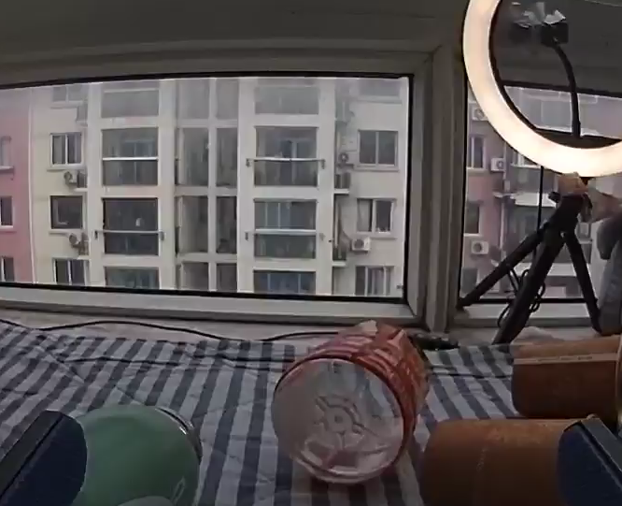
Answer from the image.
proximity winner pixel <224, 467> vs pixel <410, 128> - Pixel <224, 467>.
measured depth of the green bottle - 8.6 inches.
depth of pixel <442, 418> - 16.1 inches.
